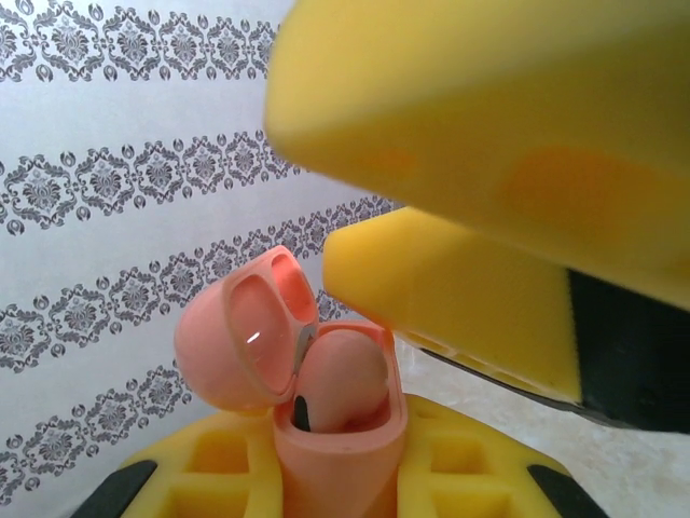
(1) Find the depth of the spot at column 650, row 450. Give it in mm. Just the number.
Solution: 478
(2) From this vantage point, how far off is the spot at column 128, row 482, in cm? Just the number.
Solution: 5.7
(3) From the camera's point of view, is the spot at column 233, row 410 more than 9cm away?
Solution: No.
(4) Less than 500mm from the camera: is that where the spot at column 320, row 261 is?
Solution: No.
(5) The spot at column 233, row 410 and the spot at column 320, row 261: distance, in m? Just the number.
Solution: 0.647
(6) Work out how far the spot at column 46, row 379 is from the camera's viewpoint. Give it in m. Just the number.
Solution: 0.440
